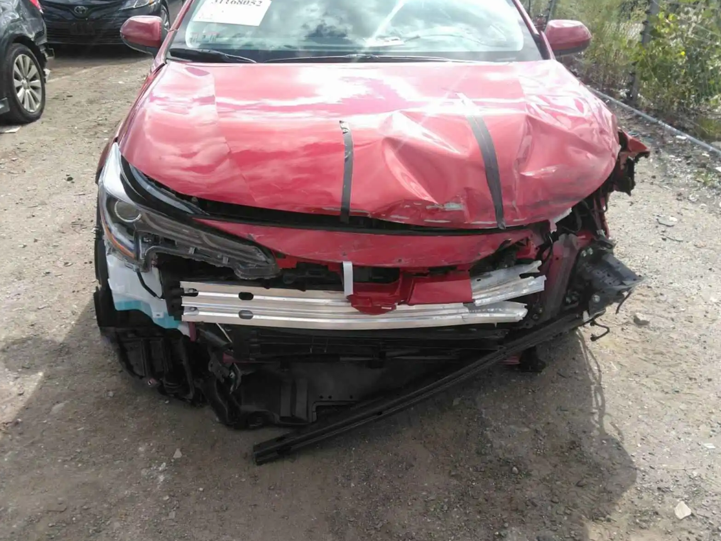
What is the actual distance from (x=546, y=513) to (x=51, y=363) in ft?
7.66

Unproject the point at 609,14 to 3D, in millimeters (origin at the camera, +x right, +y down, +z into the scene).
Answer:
(2880, -2962, 7395)

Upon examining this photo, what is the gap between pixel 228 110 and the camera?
7.76 feet

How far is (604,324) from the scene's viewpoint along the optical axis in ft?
11.3

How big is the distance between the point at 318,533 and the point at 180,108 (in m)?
1.68

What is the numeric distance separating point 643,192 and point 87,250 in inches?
165

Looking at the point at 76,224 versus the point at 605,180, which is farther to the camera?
the point at 76,224

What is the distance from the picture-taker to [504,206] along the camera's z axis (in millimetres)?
2088

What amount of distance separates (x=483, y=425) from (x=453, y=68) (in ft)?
5.29

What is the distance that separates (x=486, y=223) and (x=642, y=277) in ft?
2.75

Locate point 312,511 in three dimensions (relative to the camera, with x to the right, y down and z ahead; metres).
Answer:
(-0.18, 0.90, 2.27)

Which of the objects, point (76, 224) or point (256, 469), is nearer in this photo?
point (256, 469)

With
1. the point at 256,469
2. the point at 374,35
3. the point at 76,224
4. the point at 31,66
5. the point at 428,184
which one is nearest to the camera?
the point at 428,184

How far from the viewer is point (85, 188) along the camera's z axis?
15.8ft

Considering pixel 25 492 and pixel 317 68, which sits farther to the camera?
pixel 317 68

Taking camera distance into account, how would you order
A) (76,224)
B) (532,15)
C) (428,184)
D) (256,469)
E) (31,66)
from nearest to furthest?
(428,184), (256,469), (76,224), (31,66), (532,15)

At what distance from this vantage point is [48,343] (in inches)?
122

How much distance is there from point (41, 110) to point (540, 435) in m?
5.94

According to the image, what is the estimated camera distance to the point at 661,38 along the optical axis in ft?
20.2

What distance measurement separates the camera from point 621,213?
185 inches

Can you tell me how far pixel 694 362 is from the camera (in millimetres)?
3144

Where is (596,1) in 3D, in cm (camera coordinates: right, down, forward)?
(283, -322, 766)

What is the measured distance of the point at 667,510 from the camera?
7.72 ft
